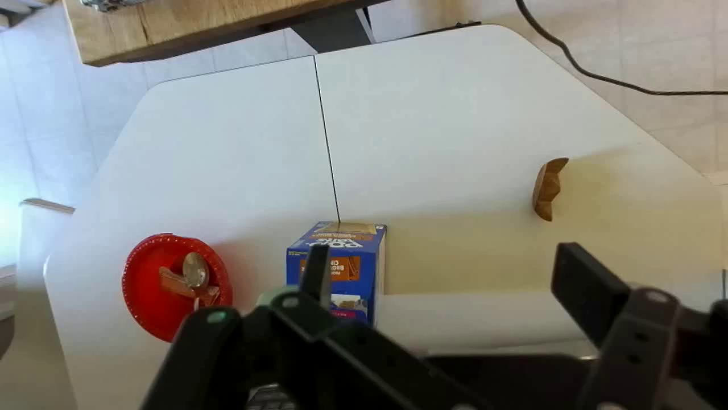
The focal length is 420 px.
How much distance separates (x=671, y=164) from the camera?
48.9 centimetres

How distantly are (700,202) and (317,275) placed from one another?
544mm

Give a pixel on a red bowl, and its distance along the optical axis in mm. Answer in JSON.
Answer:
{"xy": [141, 279], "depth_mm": 563}

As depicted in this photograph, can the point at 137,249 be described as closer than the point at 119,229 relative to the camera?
Yes

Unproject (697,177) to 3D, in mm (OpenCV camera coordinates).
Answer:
(386, -35, 488)

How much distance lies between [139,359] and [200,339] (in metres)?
0.632

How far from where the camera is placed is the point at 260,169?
0.550 meters

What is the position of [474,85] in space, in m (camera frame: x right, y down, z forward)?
(0.129, -0.146, 0.499)

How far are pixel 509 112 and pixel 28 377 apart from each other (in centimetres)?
122.7

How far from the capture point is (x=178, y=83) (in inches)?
21.49

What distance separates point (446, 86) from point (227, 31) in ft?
0.955

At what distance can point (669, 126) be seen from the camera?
3.842 ft

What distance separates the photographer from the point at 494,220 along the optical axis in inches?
20.57

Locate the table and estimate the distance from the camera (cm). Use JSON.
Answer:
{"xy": [227, 154], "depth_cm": 55.2}

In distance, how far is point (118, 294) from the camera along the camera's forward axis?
1.998 feet

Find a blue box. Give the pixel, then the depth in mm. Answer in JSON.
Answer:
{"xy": [346, 261], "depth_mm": 408}

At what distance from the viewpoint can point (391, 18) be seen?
4.001 feet

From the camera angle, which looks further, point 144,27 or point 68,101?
point 68,101

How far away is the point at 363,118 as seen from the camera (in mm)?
521

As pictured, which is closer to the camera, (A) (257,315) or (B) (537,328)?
(A) (257,315)
